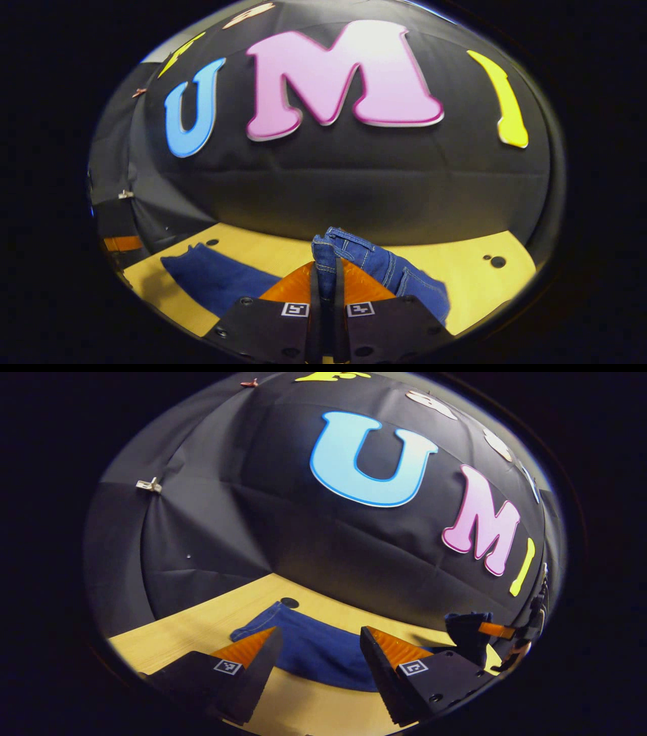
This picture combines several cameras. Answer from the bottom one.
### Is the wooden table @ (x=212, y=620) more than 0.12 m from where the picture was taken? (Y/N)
Y.

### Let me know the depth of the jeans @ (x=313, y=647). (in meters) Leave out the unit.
0.272

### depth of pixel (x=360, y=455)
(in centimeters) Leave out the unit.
32.5

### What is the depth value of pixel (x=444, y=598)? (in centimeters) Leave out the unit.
39.7

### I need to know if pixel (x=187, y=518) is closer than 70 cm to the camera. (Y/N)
Y.

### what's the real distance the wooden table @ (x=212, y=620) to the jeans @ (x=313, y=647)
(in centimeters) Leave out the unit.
22.7

